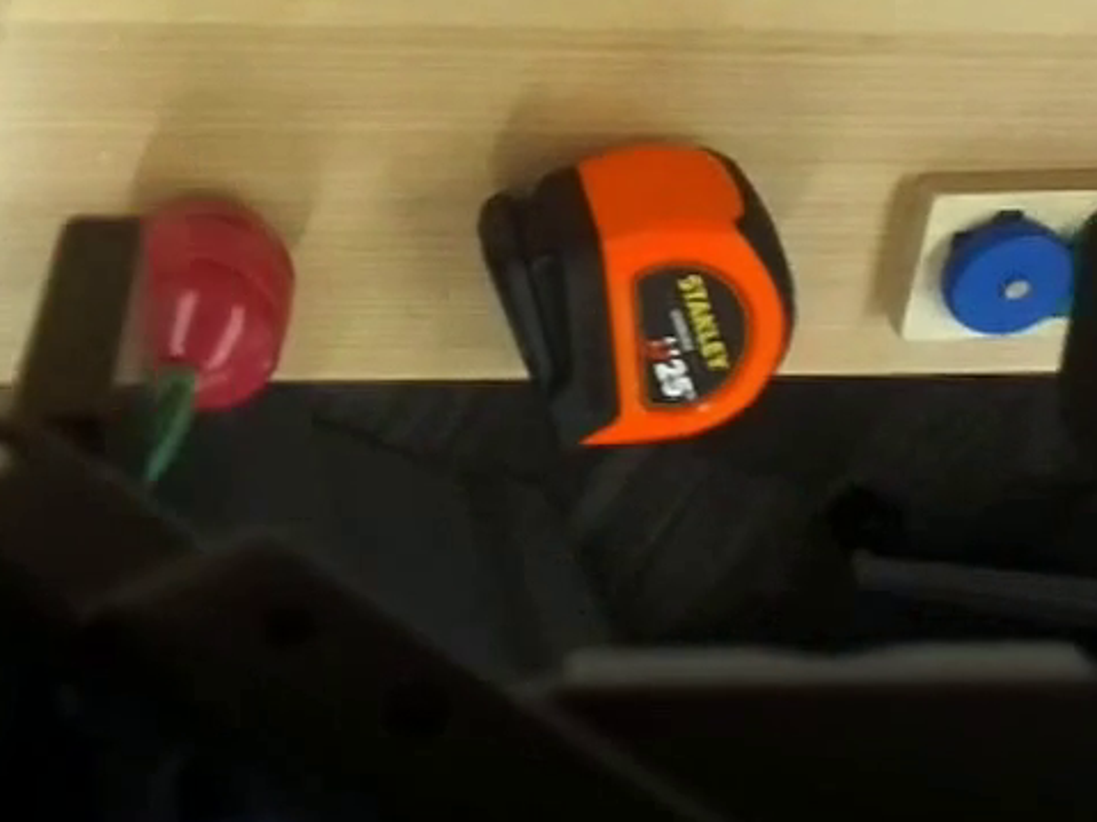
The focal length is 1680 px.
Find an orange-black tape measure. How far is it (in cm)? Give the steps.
Position in the image: (674, 296)
Edges: (591, 153), (703, 434)
Apparent span = √((703 - 591)² + (434 - 153)²) = 302 px
Real span ≈ 8.5 cm
Depth = focal length × real span / apparent span = 1680 × 8.5 / 302 = 47.3 cm
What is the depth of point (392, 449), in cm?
162.1
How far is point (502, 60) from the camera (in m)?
0.462
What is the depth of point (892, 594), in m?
1.839
